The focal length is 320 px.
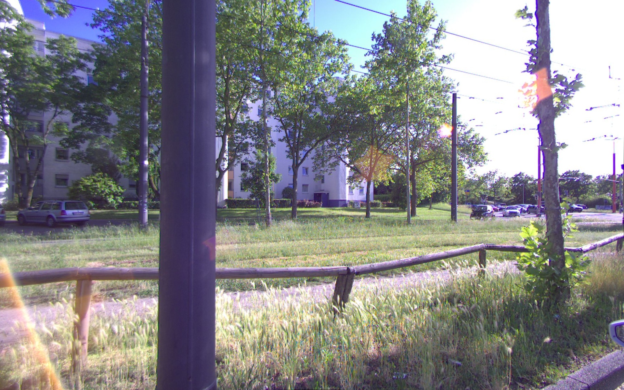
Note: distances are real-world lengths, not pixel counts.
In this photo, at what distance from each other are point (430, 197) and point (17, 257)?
67945mm

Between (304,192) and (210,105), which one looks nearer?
(210,105)

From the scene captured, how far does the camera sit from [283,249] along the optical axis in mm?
8514

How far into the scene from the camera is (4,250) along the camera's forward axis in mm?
8102

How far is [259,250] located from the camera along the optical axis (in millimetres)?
8240

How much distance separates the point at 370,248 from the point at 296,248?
2098mm

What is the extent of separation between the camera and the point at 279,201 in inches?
1755

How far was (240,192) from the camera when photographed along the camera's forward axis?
4661 cm

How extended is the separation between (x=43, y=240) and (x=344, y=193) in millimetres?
45150

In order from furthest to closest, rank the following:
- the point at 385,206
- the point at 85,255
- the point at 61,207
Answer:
the point at 385,206, the point at 61,207, the point at 85,255

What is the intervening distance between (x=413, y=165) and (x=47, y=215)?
31967mm

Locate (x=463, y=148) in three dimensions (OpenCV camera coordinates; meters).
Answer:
(14.52, -4.62, 31.13)

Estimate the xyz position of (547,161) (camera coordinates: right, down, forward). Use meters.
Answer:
(3.14, -0.47, 4.30)

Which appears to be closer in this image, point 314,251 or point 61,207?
point 314,251

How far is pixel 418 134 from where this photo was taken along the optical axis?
3438cm

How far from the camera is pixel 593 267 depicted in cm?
512

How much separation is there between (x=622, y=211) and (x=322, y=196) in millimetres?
35749

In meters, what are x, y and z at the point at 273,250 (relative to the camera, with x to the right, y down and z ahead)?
(-1.09, 1.35, 8.46)

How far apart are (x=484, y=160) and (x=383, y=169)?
1275cm

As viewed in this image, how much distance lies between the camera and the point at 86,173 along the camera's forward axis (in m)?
36.2

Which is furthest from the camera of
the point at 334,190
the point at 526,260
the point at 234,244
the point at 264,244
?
the point at 334,190

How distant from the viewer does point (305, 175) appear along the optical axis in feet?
174

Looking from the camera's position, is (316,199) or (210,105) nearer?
(210,105)
